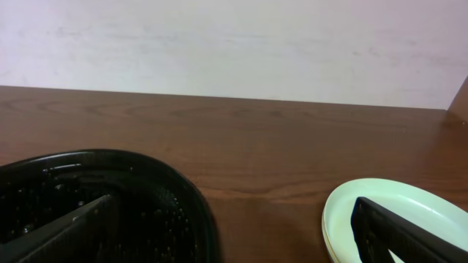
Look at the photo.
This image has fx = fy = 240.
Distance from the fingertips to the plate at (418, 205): 33 centimeters.
